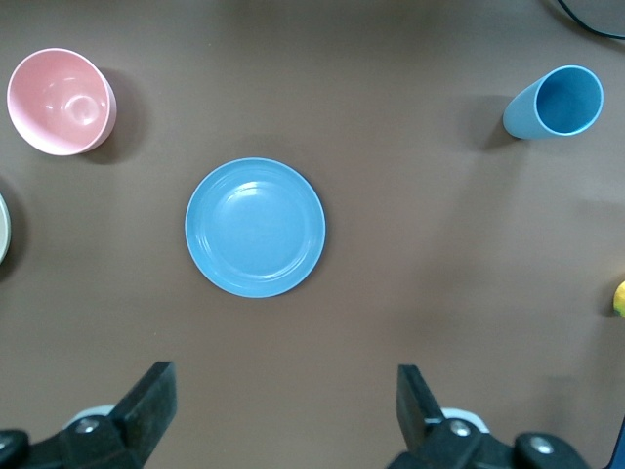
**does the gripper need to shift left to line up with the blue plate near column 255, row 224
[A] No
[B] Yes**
B

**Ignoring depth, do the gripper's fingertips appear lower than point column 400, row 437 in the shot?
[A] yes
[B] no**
B

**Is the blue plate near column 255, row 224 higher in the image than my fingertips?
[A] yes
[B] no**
A

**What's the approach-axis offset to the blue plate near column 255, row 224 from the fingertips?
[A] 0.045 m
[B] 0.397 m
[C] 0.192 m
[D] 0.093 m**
B

